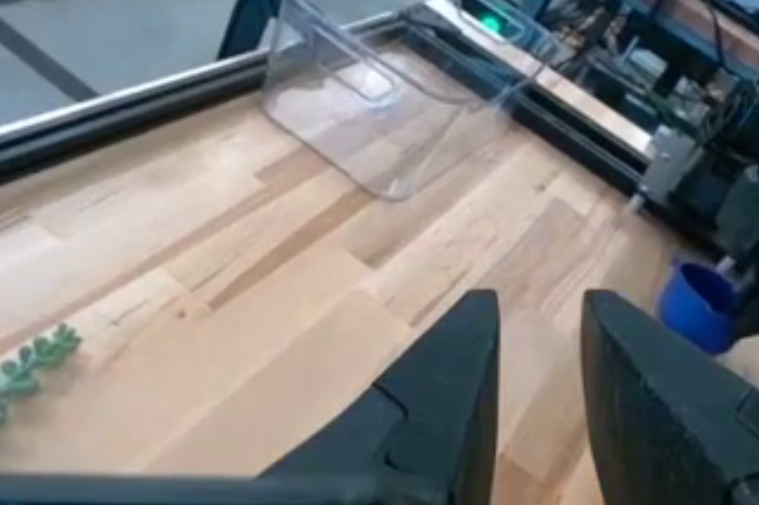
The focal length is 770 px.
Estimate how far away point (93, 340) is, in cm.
38.8
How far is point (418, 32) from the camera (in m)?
0.840
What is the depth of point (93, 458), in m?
0.343
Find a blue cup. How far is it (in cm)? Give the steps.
Location: (698, 297)
Edges: (669, 283), (732, 325)
Size in the image = sqrt((732 - 669)^2 + (325 - 283)^2) = 76 px
Actual size ≈ 5.9 cm
Distance from the camera = focal length * actual size / size in the image = 770 * 5.9 / 76 = 59.8 cm
